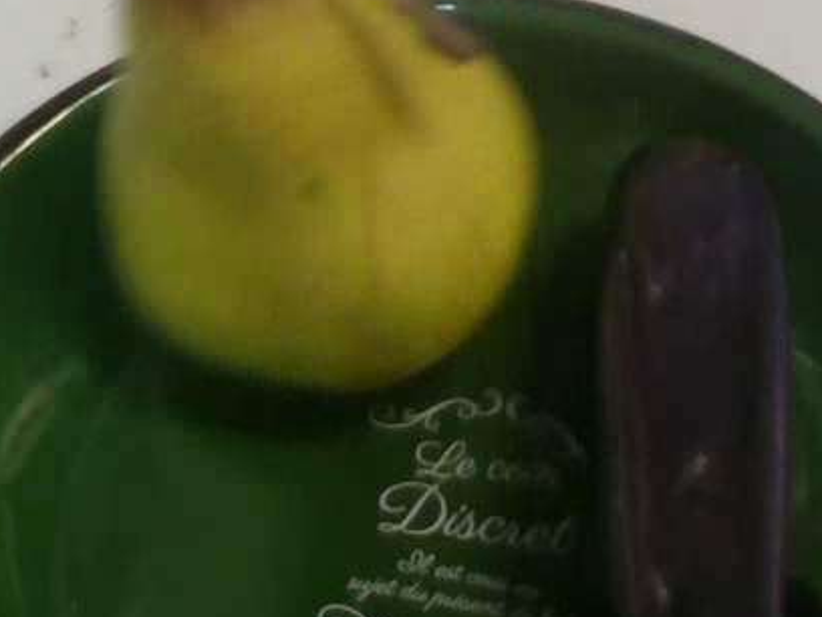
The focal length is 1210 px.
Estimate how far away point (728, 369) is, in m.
0.175
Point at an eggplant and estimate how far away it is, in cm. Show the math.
Location: (696, 331)
Endpoints: (605, 491), (788, 491)
Span in pixels = 788 - 605 = 183 px
True span ≈ 2.6 cm
Depth = focal length × true span / span in pixels = 1210 × 2.6 / 183 = 17.2 cm
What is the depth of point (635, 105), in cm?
26.2
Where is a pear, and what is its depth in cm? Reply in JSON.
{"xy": [319, 154], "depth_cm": 19.2}
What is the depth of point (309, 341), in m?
0.211
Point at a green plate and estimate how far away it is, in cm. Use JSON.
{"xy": [135, 583], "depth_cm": 23.1}
